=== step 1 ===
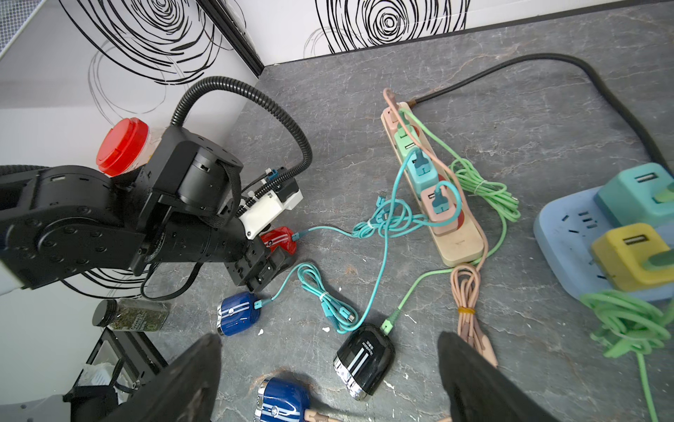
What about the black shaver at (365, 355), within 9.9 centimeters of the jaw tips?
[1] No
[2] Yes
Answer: 1
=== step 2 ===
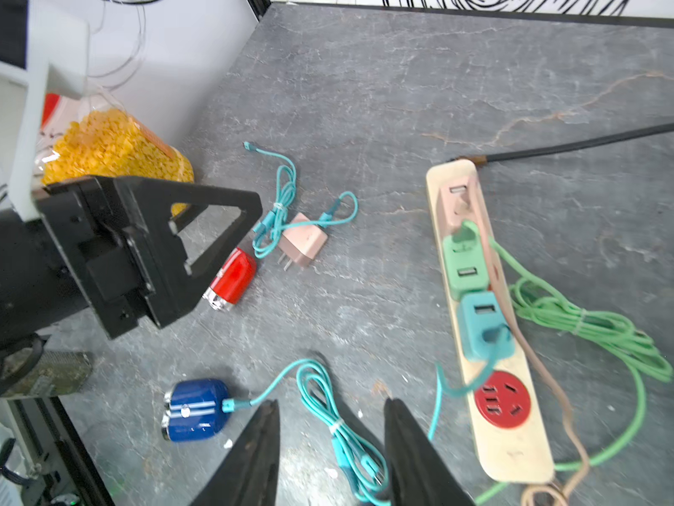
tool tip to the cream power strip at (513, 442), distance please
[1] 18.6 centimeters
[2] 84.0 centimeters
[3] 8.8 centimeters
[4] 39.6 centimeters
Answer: 1
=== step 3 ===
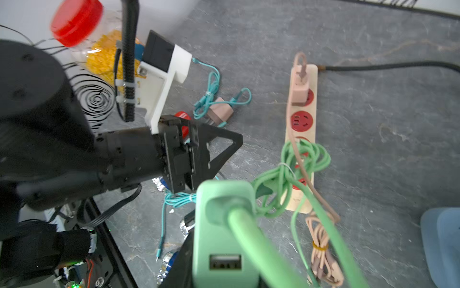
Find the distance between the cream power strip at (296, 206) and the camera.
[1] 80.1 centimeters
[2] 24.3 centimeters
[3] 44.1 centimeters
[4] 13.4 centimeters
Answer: 2
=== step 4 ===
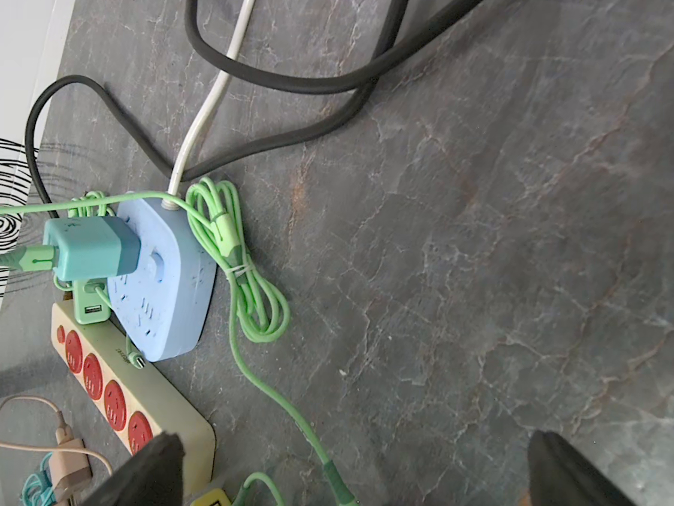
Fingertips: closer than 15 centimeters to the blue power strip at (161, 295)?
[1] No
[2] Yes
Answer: 1
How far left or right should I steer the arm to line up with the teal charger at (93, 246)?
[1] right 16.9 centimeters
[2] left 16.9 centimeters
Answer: 2
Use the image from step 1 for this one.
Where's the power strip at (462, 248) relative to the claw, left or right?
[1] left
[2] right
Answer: 2
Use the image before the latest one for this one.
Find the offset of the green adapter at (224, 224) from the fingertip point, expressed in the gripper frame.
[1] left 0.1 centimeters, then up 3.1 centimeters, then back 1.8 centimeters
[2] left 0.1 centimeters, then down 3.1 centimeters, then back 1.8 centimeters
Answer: 1
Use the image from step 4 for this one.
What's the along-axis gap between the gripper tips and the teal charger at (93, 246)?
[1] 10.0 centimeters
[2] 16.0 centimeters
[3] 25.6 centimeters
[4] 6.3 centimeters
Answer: 2
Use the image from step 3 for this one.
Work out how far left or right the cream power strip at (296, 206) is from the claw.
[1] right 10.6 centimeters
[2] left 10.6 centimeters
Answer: 1
